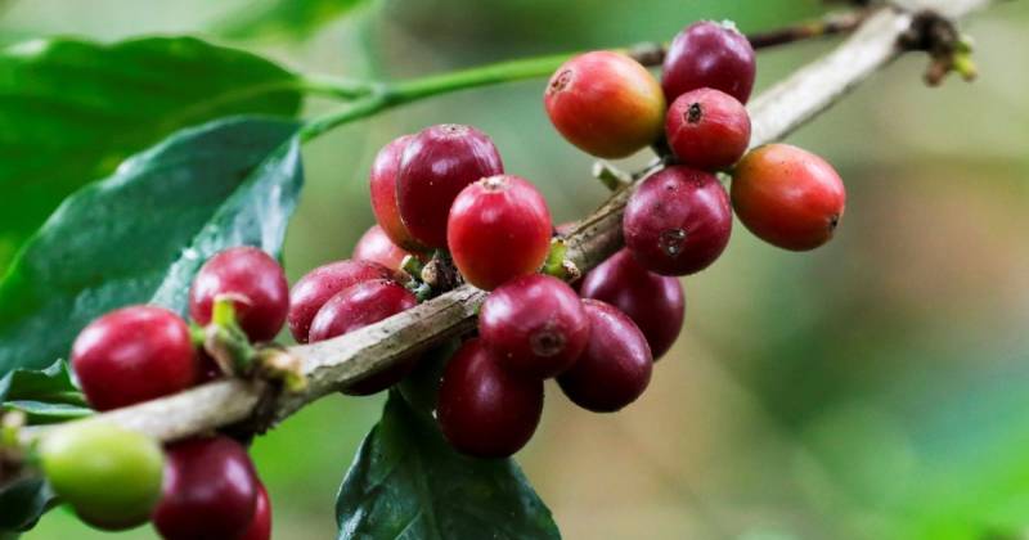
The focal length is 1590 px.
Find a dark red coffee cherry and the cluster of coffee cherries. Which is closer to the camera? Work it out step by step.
Dark red coffee cherry: at (134, 356), depth ≈ 17.9 cm
Cluster of coffee cherries: at (693, 151), depth ≈ 22.3 cm
Depths: 17.9 < 22.3
Closer: dark red coffee cherry
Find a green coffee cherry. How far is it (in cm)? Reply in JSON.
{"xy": [104, 473], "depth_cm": 16.5}
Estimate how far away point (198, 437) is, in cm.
18.0
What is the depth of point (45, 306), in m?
0.26
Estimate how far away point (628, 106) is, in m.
0.23
